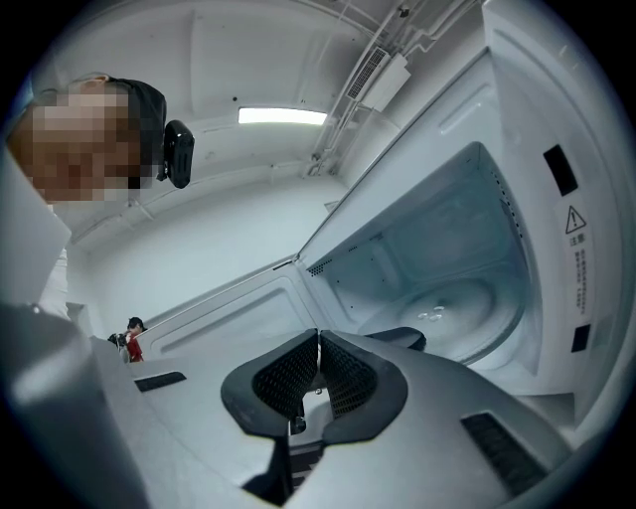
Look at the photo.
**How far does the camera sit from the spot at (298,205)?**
291.8 centimeters

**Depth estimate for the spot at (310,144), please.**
278.9 centimeters

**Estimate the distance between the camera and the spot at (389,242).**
39.8 centimeters

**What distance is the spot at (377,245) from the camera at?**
39.1 centimeters

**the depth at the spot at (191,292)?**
173.1 centimeters

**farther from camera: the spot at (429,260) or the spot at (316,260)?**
the spot at (429,260)

